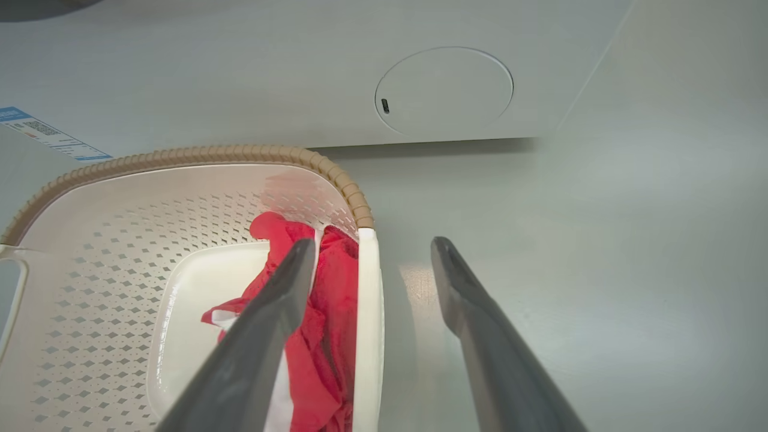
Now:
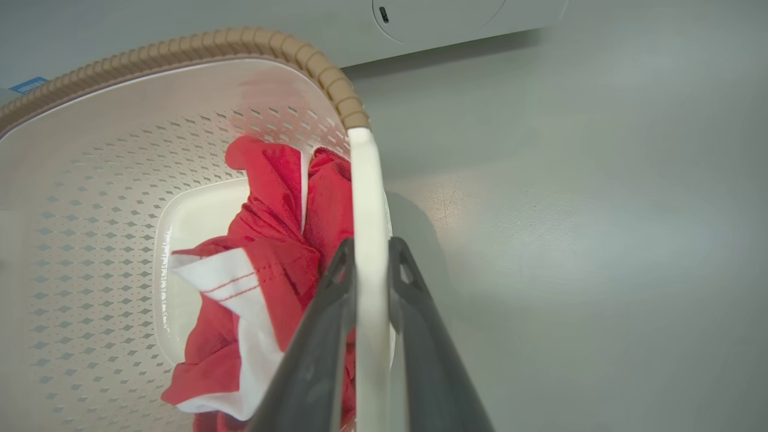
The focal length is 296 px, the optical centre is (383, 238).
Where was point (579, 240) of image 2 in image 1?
[541, 319]
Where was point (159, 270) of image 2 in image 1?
[162, 321]
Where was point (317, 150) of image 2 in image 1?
[327, 227]
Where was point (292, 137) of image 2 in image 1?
[308, 215]
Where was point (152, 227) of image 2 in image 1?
[164, 279]
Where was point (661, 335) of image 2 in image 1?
[614, 408]
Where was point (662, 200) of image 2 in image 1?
[607, 289]
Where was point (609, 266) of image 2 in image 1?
[567, 343]
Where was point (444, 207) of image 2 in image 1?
[429, 283]
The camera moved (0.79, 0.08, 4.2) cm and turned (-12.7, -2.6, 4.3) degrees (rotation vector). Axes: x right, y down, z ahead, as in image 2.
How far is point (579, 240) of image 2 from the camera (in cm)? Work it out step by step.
Match in image 1: (541, 319)
Lens distortion: small
Without the rotation = (541, 319) rotated by (12.7, 2.6, -4.3) degrees = (557, 240)
Parallax in x = 557 - 579 = -22 px
Pixels from centre = 557 - 383 = 174 px
Depth = (focal length * move right - pixels from centre * move ahead) / parallax = (296 * 0.79 - 174 * 4.2) / (-22) = (233.84 - 730.8) / (-22) = -496.96 / (-22) = 22.6 cm
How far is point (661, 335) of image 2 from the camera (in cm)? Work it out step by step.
Match in image 1: (614, 408)
Lens distortion: too large to triangulate
Estimated depth: about 19.8 cm
